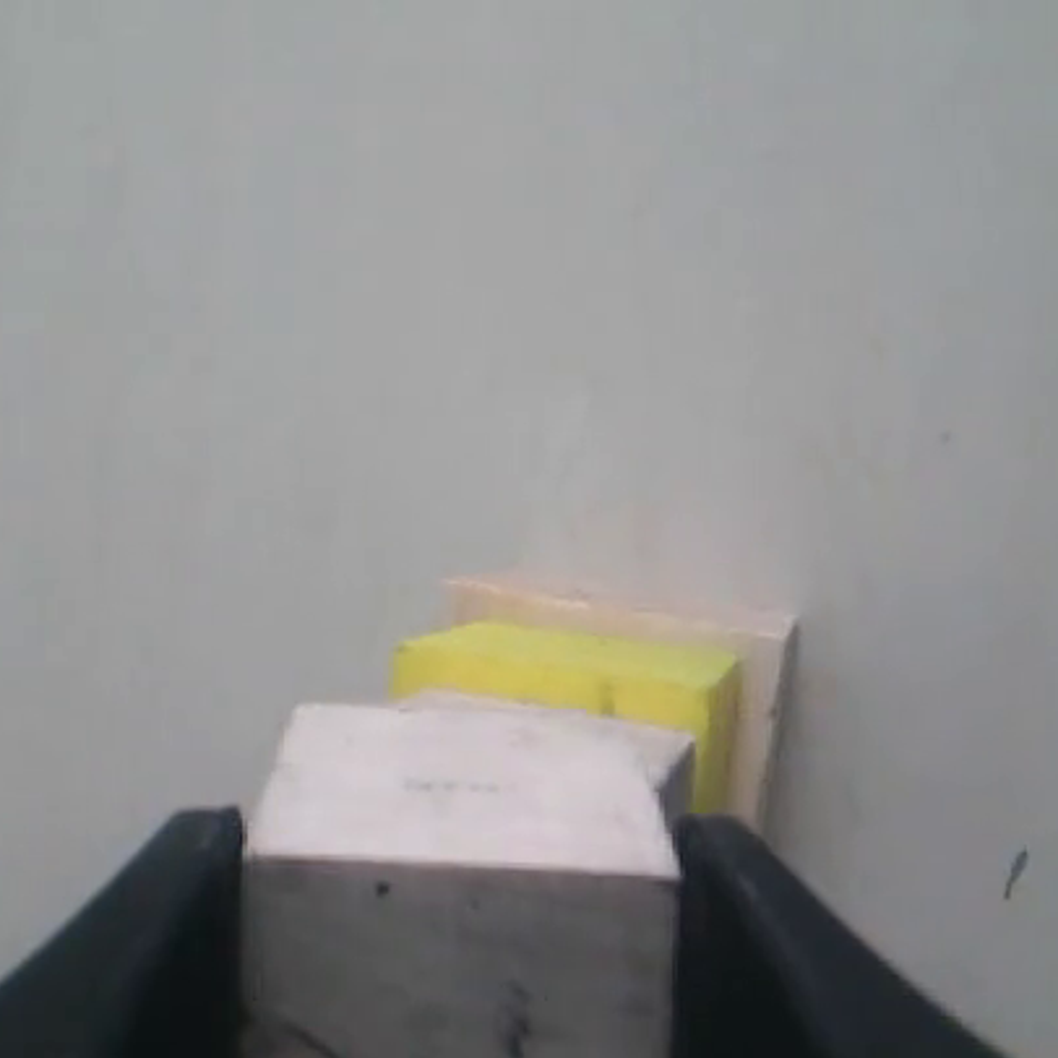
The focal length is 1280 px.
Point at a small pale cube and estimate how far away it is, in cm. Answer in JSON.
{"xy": [457, 897], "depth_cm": 10.4}
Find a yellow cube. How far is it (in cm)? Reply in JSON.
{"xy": [660, 684], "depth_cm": 22.5}
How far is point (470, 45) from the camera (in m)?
0.37
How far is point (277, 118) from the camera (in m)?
0.39
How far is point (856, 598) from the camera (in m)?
0.34
